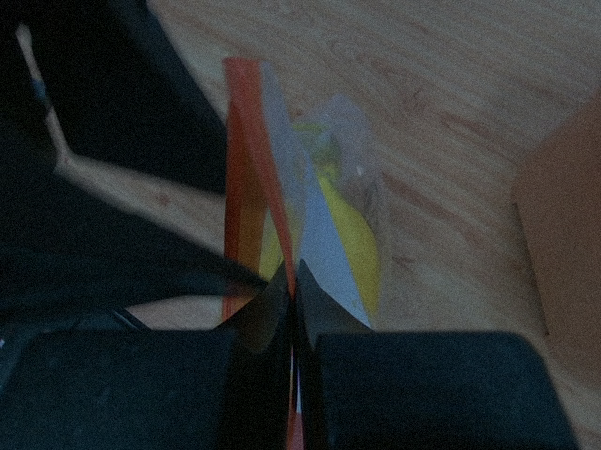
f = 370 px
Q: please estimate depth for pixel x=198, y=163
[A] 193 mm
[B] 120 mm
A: B
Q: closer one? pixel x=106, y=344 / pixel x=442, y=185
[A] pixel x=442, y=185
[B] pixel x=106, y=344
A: B
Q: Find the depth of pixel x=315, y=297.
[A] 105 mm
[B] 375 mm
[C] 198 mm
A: A
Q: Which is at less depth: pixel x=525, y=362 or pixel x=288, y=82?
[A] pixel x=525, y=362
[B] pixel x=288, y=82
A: A
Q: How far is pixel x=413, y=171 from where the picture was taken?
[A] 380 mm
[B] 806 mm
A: A
